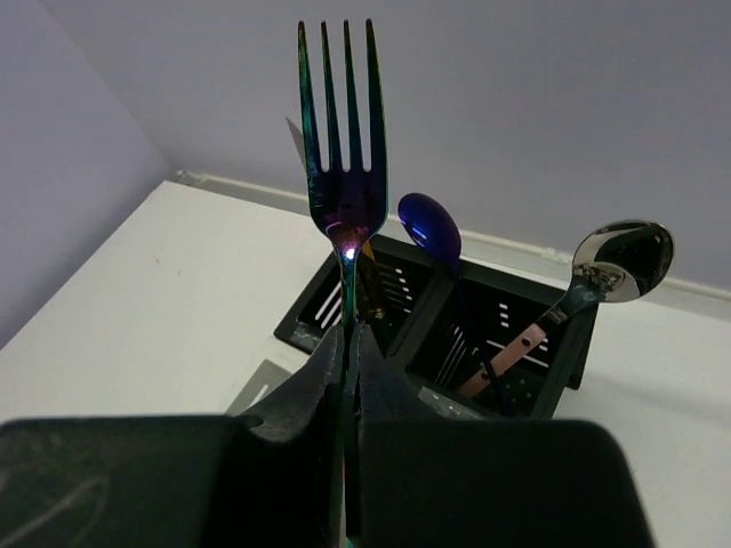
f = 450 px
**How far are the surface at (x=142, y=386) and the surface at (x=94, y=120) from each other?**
~15.7 in

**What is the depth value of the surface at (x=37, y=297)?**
~25.0 in

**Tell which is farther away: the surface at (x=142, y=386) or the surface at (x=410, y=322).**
the surface at (x=142, y=386)

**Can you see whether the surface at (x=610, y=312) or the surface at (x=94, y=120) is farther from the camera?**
the surface at (x=94, y=120)

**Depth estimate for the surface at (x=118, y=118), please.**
~26.0 in

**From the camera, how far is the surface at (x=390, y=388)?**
~3.6 in

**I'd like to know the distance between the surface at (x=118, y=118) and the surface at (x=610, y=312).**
~27.3 in

